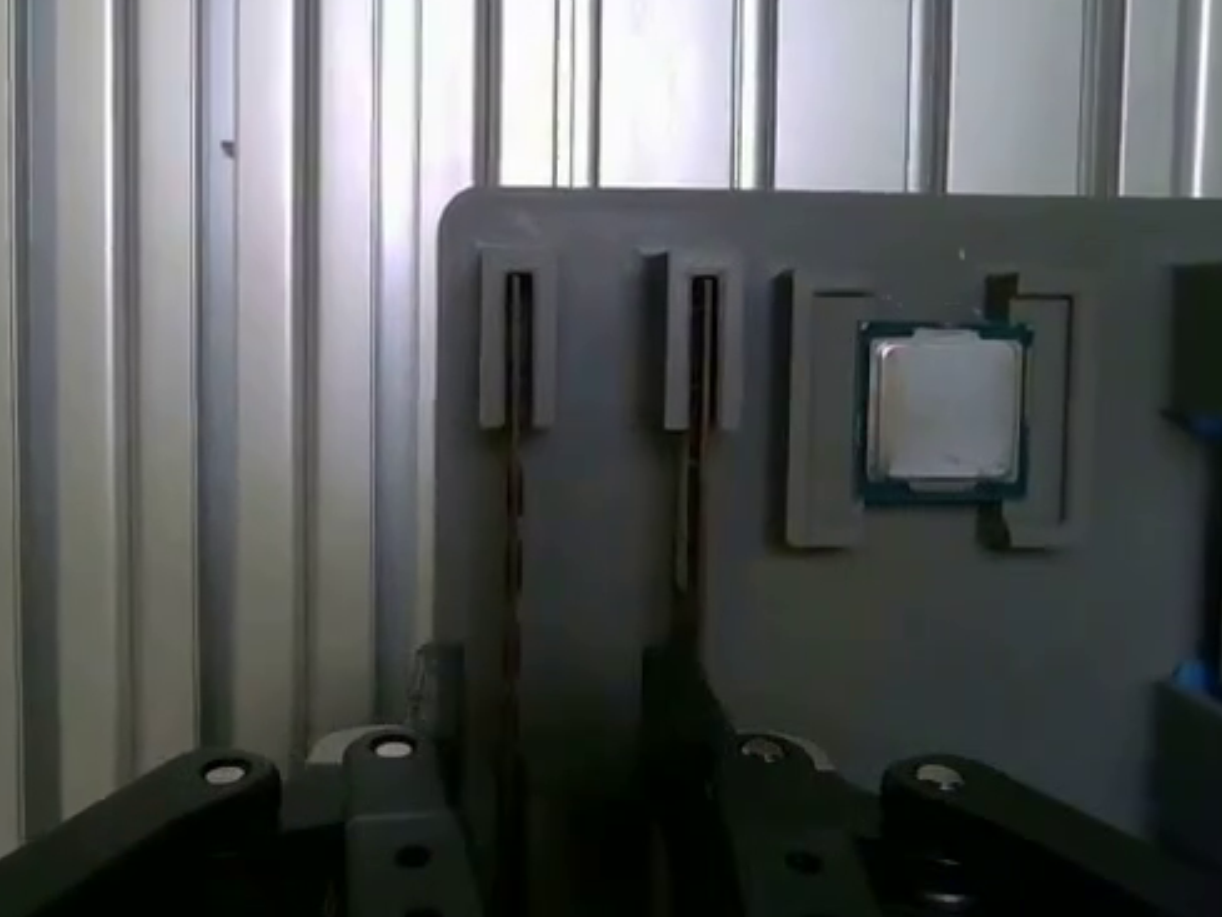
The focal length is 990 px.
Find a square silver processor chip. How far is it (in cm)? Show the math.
Pixel: (943, 386)
Edge pixels: (942, 486), (948, 331)
Apparent size = √((948 − 942)² + (486 − 331)²) = 155 px
True size ≈ 3.2 cm
Distance = focal length × true size / apparent size = 990 × 3.2 / 155 = 20.4 cm
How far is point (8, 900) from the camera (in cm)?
8.1
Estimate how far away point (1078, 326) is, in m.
0.204
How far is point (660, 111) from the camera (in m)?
0.217
